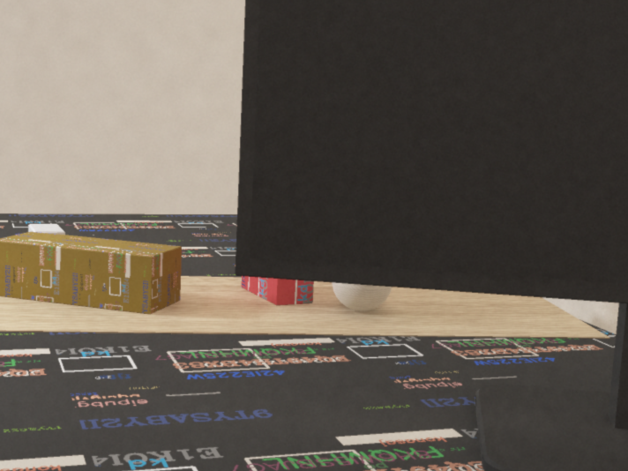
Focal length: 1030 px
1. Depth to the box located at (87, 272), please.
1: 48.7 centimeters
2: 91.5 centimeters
2: 91.5 centimeters
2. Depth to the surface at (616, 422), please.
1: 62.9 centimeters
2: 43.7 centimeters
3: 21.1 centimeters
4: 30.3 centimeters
1: 62.9 centimeters
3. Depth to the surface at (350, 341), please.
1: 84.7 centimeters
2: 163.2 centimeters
1: 84.7 centimeters
